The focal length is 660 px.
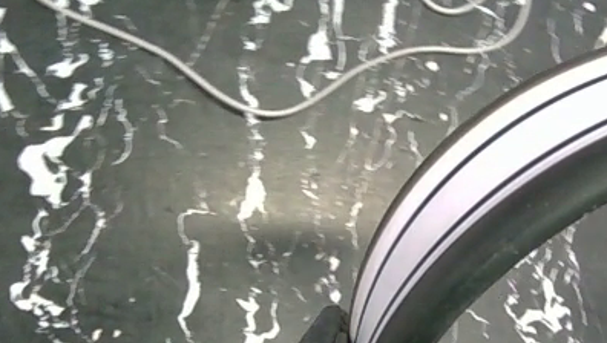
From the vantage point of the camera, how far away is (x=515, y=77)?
0.48 meters

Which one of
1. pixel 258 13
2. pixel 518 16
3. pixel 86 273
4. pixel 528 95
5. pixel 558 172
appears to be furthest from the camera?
pixel 518 16

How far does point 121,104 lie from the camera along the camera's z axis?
0.43m

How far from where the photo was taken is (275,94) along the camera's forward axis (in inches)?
17.62

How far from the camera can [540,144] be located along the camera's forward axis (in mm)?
91

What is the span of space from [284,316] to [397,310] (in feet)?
1.15

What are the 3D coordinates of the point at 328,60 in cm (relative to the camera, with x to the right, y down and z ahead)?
(1.8, -7.3, 45.6)

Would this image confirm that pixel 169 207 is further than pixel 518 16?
No

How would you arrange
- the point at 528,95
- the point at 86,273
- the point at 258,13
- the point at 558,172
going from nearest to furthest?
the point at 558,172
the point at 528,95
the point at 86,273
the point at 258,13

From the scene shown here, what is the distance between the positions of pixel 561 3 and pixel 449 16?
9.1 centimetres

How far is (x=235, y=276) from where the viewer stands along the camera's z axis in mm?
431

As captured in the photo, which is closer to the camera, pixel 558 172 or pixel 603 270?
pixel 558 172

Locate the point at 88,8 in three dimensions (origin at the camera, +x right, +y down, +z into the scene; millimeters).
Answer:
(-130, -98, 435)

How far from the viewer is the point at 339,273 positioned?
0.44 metres

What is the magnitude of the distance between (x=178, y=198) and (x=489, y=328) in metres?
0.23

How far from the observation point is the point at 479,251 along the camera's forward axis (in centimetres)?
8.5

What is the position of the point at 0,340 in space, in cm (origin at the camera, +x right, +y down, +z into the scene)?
(-17.9, 10.2, 40.5)

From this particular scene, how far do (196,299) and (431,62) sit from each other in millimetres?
227

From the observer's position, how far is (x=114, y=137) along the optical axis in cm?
42.9

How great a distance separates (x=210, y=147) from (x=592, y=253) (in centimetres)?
28.6

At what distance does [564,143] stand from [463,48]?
39.9cm

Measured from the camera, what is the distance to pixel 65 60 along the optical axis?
0.43 m

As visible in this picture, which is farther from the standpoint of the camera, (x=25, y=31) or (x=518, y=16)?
(x=518, y=16)
